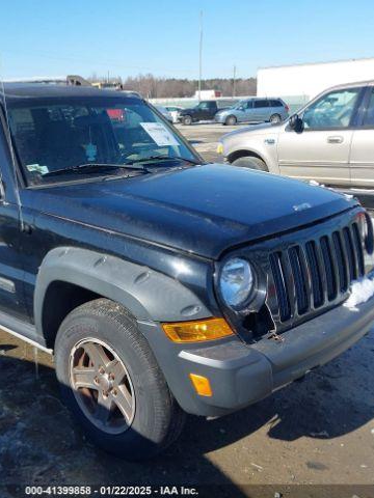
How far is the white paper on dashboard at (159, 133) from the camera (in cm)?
421.1
